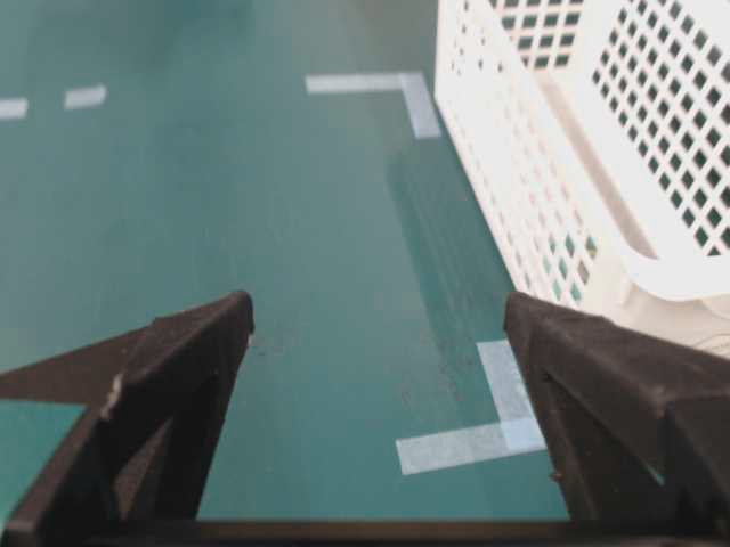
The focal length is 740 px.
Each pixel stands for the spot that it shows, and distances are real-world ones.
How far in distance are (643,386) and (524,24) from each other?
18.49 inches

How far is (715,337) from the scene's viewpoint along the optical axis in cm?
31.2

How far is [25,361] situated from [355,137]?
251 mm

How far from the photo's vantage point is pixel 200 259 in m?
0.424

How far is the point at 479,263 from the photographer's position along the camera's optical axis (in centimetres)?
43.3

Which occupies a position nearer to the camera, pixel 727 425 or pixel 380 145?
pixel 727 425

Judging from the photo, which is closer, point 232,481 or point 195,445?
point 195,445

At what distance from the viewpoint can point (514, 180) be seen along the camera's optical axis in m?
0.393

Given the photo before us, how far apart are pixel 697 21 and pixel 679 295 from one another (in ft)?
0.759

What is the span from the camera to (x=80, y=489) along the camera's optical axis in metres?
0.080

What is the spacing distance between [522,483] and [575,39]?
12.87 inches

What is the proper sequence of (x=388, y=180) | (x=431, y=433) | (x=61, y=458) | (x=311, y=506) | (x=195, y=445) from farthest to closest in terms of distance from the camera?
(x=388, y=180)
(x=431, y=433)
(x=311, y=506)
(x=195, y=445)
(x=61, y=458)

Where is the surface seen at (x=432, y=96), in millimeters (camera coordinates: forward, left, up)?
(535, -52, 136)

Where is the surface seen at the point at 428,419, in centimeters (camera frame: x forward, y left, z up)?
(36.5, -3.3, -6.7)

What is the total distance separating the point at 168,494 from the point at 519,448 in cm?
26.6

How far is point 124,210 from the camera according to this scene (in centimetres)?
44.5

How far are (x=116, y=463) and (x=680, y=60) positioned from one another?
0.428 metres

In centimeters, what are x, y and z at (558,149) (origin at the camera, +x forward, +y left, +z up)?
(32.4, -8.6, 5.9)

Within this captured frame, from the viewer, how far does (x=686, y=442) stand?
0.276 feet

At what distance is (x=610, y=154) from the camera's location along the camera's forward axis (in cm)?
49.5

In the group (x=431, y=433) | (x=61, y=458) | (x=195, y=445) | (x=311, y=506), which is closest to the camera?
(x=61, y=458)

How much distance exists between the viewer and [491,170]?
1.418ft

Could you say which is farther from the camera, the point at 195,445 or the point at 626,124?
the point at 626,124
